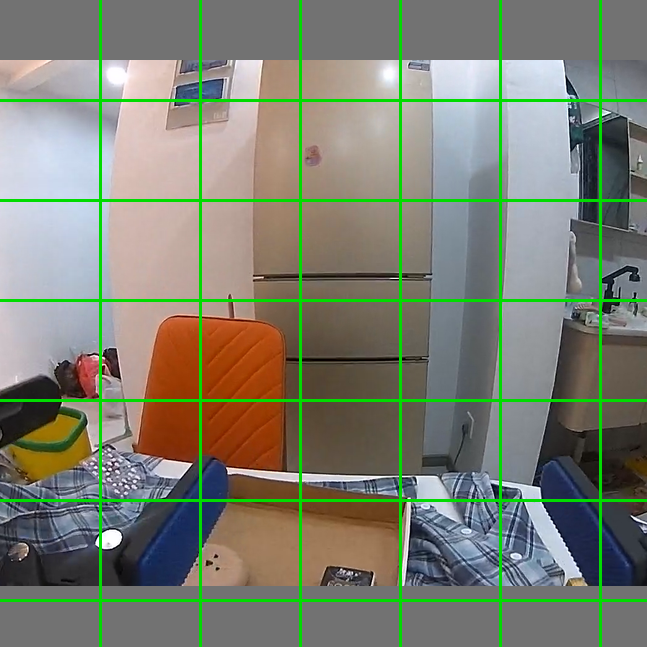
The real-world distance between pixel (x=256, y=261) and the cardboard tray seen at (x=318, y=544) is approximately 0.866 m.
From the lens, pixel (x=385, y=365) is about 1.120 m away.
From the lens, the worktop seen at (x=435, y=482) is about 0.484 m away.
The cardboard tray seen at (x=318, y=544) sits 0.367 m from the camera.
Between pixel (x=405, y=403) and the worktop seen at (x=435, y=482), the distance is 0.663 m.
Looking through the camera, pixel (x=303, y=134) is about 1.016 m away.
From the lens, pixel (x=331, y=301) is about 1.100 m away.
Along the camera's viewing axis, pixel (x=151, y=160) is 1.574 m out.
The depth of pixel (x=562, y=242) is 1.060 m.
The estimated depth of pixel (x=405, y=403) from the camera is 1.140 m.
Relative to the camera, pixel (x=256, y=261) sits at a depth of 1.101 m.
